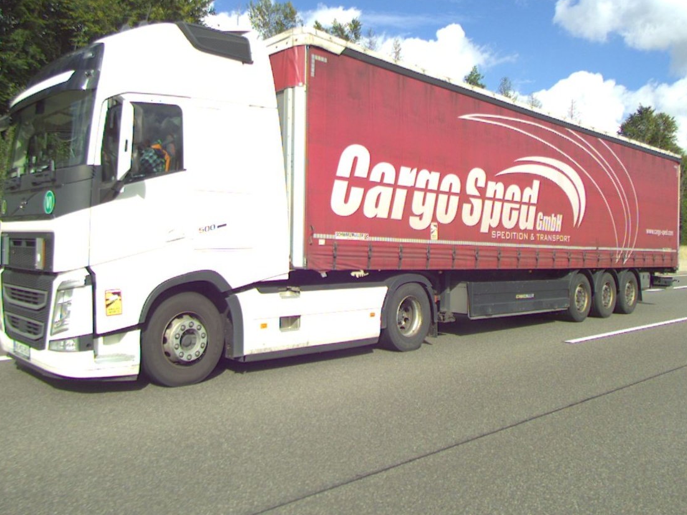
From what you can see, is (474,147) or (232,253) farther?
(474,147)

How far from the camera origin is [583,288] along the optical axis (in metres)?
13.2

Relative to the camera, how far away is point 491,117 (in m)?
10.5

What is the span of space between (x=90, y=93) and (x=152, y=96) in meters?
0.78

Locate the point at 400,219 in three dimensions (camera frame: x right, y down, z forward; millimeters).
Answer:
(796, -517, 8794)

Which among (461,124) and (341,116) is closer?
(341,116)

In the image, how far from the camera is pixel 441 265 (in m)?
9.48

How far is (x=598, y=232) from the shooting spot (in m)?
13.4

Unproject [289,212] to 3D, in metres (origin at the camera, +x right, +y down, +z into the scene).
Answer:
(-0.66, -0.52, 7.43)

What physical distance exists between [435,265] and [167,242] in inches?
175

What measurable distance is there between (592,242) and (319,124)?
7.79 meters

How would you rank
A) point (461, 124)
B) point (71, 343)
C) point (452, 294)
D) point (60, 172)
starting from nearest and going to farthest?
1. point (71, 343)
2. point (60, 172)
3. point (461, 124)
4. point (452, 294)

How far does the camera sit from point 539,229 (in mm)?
11683

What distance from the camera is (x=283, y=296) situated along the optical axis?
288 inches

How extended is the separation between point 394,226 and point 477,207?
83.6 inches

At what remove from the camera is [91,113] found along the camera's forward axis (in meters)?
7.06

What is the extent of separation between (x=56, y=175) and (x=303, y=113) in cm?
315

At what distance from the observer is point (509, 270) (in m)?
12.2

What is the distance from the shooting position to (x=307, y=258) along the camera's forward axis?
300 inches

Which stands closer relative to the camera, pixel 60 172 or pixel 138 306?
pixel 138 306

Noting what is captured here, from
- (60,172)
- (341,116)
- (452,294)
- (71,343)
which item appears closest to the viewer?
(71,343)

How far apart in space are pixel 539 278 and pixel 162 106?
899 centimetres

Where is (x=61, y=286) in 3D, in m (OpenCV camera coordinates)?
(-3.21, 0.32, 6.78)
